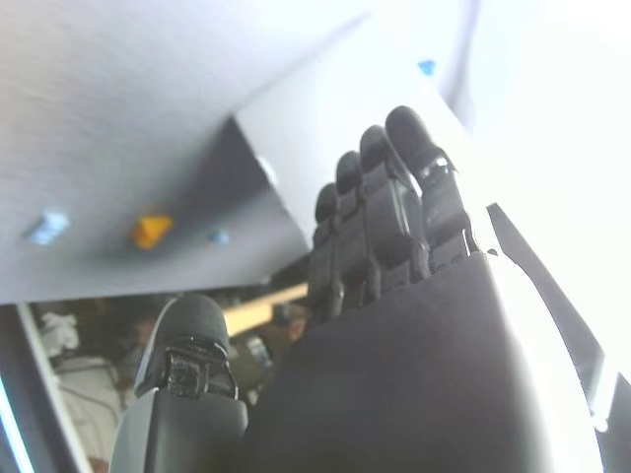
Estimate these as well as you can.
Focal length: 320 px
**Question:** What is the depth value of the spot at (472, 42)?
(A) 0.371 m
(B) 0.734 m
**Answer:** (A)

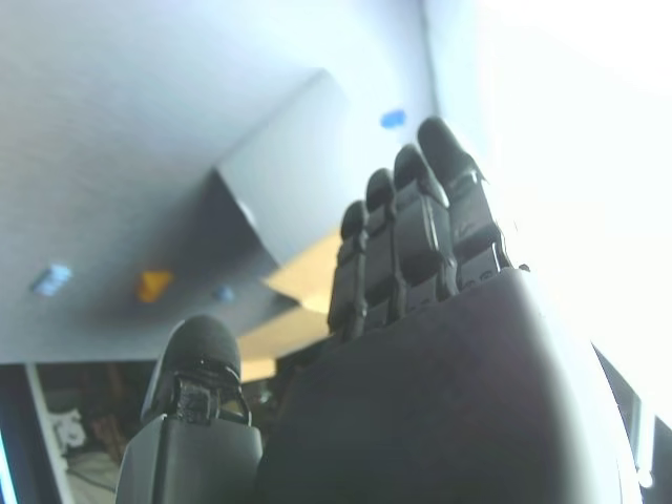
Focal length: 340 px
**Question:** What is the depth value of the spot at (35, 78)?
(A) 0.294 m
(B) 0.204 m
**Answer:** (B)

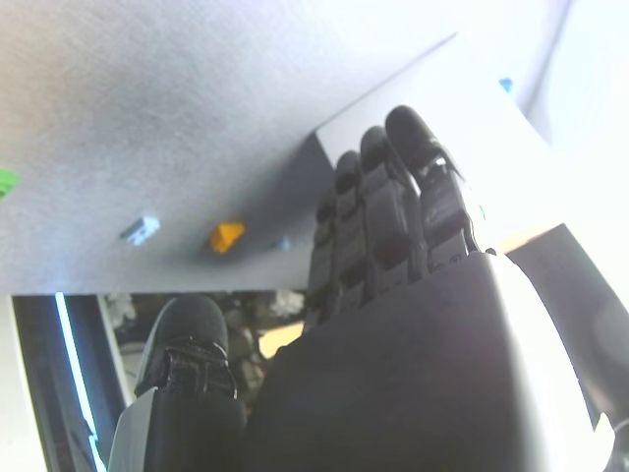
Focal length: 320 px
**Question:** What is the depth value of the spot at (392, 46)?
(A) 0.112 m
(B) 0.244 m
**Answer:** (B)

